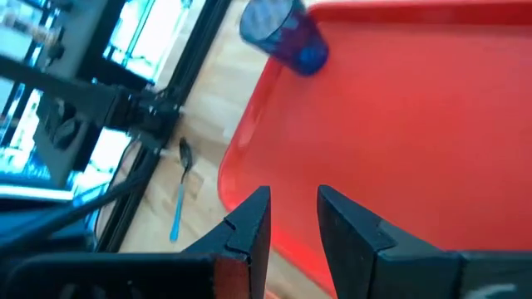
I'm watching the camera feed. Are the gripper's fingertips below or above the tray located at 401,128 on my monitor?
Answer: below
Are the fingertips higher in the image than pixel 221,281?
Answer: yes
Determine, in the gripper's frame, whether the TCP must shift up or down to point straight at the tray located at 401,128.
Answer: down
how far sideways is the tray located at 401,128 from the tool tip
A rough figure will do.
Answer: 142 mm right
